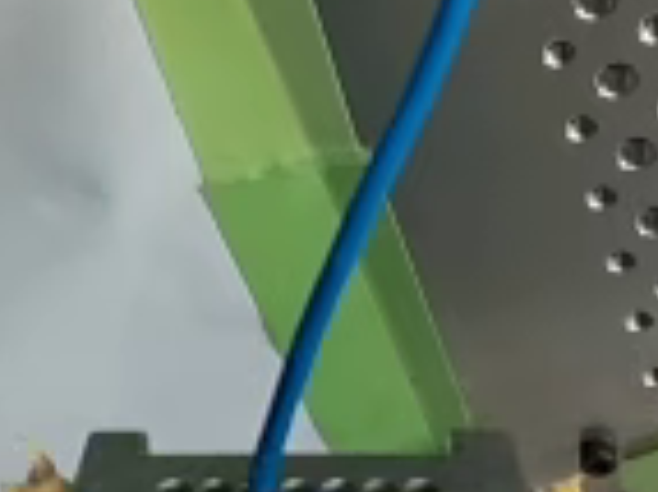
Input: Which lies at a shorter distance from the camera: the point at (48,443) or the point at (126,223)?
Output: The point at (126,223).
Input: i need the depth for the point at (545,154)
I need it in centimeters.
Output: 32.2 cm.
Input: Depth check: is the point at (255,319) in front of the point at (315,52) from the camera's point of view?
Output: Nope.
Input: camera to the point at (319,117) distance pls
I need it in centimeters.
Output: 32.4 cm.
Input: How far off is the point at (411,223) from whoever took this picture, in centimeters?
Output: 34.0 cm.
Input: How much is the distance from the point at (126,223) to the point at (315,52), in centimeters?
Output: 7.3 cm.
